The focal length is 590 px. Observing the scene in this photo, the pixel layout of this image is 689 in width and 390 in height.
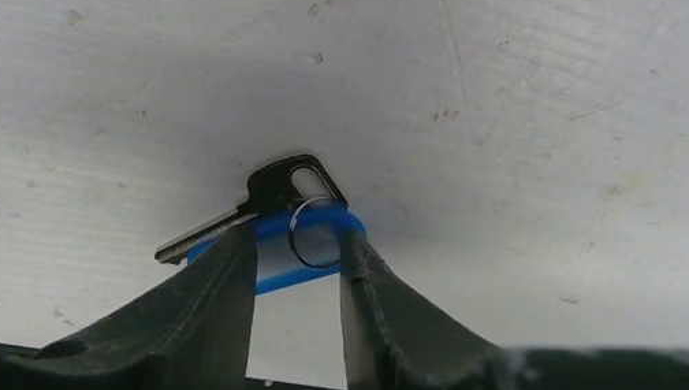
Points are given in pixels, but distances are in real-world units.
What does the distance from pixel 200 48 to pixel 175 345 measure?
0.072 meters

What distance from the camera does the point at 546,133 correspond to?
0.147 metres

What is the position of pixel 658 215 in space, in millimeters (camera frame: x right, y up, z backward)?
(87, -6, -169)

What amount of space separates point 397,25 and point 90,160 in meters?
0.078

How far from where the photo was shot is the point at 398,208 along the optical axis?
0.515ft

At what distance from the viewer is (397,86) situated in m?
0.135

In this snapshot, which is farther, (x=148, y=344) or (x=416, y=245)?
(x=416, y=245)

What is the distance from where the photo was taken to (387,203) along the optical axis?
15.5 centimetres

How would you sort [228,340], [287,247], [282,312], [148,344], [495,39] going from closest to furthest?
[148,344] → [228,340] → [495,39] → [287,247] → [282,312]

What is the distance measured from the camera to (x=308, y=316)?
0.587 ft

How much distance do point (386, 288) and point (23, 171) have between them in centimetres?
9.4

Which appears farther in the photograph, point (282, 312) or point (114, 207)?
point (282, 312)

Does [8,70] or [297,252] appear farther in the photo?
[297,252]

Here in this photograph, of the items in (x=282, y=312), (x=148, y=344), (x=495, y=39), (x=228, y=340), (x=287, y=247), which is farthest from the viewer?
(x=282, y=312)

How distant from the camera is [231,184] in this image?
14.6 centimetres

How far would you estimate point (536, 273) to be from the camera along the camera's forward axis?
178 millimetres

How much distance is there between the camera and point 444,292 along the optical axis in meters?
0.178

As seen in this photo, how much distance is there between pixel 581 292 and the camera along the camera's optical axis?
0.609ft

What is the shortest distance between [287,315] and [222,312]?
0.081 meters

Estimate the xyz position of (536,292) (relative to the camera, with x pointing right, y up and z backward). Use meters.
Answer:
(0.058, -0.029, -0.183)

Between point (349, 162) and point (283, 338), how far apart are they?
67mm

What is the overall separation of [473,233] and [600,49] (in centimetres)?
5.7

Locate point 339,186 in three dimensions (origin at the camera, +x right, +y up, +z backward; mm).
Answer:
(-1, 2, -150)
